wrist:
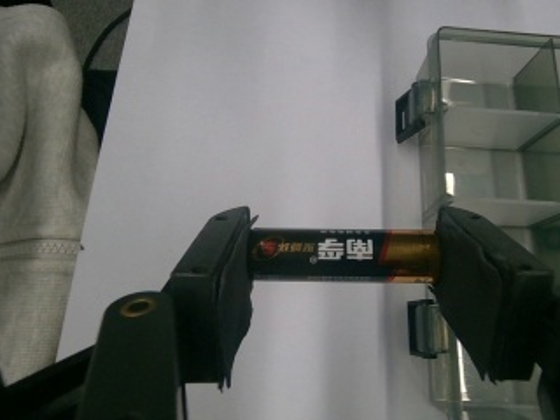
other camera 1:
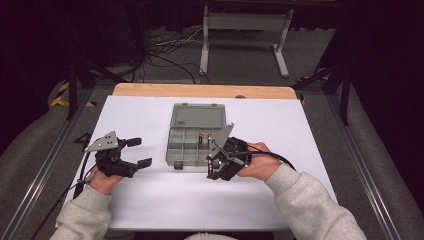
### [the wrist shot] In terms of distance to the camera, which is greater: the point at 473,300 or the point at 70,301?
point at 70,301

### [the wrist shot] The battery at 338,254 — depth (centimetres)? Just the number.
8.2

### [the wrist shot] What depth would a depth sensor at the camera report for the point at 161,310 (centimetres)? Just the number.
6.3

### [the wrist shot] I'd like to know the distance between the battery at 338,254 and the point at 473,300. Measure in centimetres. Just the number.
2.8

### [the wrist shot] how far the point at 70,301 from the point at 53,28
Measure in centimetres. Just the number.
21.0

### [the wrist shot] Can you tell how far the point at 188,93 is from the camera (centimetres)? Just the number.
23.8

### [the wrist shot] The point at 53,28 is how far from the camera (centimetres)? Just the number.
29.3

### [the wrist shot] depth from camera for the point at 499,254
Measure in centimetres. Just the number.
6.6

